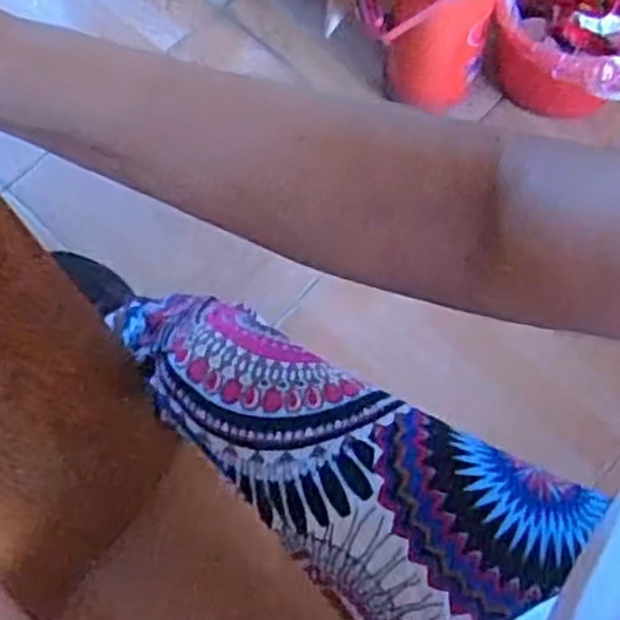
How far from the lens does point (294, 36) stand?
1.190m

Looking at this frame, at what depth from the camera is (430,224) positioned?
37.1 centimetres

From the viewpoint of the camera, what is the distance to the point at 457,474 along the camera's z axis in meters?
0.586

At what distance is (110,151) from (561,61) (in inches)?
29.74

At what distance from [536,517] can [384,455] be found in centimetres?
10.8

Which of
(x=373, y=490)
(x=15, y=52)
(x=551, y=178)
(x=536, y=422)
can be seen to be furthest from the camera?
(x=536, y=422)

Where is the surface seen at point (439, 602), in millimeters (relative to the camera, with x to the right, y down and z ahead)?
(83, 188, 576)

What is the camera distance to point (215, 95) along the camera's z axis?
0.343 metres

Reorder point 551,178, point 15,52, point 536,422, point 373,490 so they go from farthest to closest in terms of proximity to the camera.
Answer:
point 536,422 → point 373,490 → point 551,178 → point 15,52

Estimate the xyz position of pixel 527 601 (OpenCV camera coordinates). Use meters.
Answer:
(0.138, 0.184, 0.567)

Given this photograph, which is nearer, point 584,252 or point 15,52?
point 15,52

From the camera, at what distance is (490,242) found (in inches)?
14.70

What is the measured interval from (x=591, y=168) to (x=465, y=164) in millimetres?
53

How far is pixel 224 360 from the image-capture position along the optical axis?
1.924 feet

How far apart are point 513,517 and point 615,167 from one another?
293 mm

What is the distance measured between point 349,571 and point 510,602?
104mm

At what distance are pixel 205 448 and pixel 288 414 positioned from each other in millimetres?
67

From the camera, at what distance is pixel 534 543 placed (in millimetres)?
576

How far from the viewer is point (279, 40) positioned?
3.891 feet

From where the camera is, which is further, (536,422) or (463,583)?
(536,422)

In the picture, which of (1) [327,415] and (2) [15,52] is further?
(1) [327,415]

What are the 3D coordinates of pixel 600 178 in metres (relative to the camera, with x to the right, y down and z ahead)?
(0.122, -0.056, 0.361)

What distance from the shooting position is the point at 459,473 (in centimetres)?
58.8
